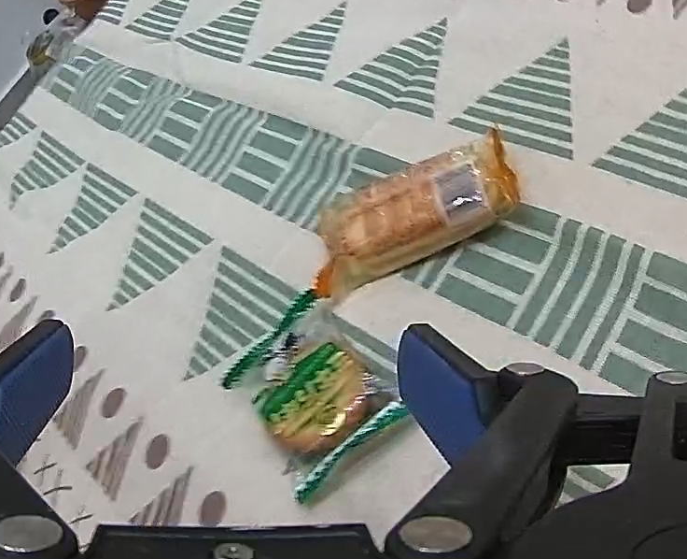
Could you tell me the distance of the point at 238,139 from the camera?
16.36 inches

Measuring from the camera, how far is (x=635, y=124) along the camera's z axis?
0.959 feet

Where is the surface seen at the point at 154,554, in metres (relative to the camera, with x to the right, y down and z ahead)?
(-0.016, 0.025, 0.058)

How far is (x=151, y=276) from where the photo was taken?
393 millimetres

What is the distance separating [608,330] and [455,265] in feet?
0.251

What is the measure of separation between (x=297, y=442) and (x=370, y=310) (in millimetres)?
69

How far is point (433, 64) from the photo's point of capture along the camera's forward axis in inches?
14.58

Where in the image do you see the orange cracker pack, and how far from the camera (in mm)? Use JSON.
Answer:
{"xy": [419, 208], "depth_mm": 297}

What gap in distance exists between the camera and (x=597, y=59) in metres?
0.319

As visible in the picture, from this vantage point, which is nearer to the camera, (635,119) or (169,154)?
(635,119)

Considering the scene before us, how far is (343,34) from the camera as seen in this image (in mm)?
416

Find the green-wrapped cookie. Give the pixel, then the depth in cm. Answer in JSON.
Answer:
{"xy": [314, 402], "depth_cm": 28.5}

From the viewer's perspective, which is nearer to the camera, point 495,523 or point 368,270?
point 495,523

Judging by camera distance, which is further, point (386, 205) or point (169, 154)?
point (169, 154)

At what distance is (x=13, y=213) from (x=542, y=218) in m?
0.379

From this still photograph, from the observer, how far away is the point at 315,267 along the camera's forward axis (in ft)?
1.115

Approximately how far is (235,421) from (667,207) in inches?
8.26

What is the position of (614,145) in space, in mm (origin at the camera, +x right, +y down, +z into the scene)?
(123, -55, 294)

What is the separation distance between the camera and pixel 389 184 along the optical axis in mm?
309
